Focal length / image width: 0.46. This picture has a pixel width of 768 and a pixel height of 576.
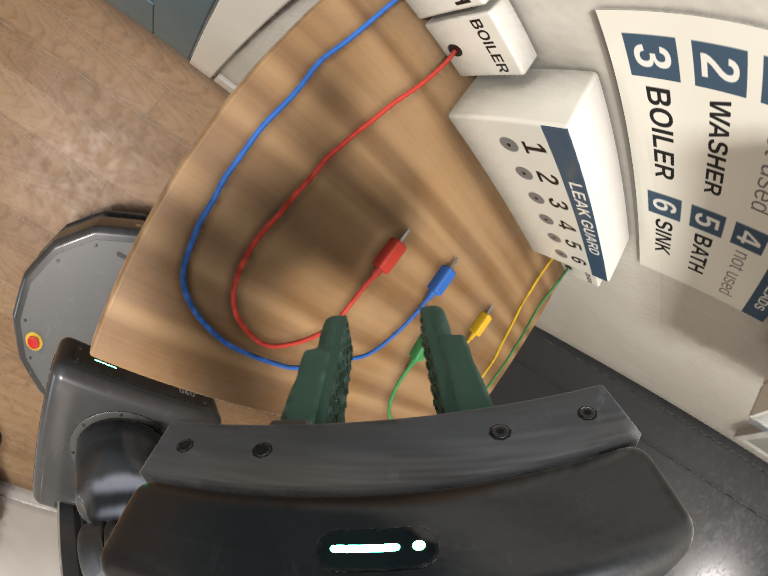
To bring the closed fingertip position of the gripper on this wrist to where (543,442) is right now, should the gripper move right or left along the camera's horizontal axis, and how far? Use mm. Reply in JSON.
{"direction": "right", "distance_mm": 31}

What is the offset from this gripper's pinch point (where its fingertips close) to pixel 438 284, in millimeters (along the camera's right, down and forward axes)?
(53, -23, 179)

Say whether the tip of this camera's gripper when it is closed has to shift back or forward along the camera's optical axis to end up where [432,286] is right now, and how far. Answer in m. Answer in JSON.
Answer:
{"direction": "forward", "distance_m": 0.181}

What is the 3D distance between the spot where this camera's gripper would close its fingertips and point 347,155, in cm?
14.6

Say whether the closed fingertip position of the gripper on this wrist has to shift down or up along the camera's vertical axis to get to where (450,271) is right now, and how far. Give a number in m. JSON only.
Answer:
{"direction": "up", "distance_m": 0.036}

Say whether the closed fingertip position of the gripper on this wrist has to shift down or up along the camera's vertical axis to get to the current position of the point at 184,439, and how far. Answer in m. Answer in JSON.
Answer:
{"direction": "down", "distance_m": 0.017}

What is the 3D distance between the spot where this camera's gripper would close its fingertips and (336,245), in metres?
0.13

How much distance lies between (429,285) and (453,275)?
0.087ft

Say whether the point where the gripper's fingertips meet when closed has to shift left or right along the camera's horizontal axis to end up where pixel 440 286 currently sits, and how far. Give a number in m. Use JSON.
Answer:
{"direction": "right", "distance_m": 0.055}

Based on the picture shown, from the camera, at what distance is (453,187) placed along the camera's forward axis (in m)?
0.32

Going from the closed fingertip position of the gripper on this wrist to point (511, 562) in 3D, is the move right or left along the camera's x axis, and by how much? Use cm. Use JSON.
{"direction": "right", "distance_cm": 1.8}

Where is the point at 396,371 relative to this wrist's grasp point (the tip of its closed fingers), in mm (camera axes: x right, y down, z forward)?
(13, 72, 214)

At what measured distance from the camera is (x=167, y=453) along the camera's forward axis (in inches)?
2.56

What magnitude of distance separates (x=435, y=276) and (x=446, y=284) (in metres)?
0.01

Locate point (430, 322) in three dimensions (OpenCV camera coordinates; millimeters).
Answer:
(19, 14, 143)

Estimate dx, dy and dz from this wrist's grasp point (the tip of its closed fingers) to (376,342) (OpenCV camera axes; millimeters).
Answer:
(-8, 34, 177)

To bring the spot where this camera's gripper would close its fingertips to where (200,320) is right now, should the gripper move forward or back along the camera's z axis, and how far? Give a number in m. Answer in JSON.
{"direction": "forward", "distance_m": 0.060}

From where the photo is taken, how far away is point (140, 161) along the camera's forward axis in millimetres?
735

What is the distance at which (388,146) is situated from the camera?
0.861 feet

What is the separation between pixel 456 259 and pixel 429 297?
0.157 feet
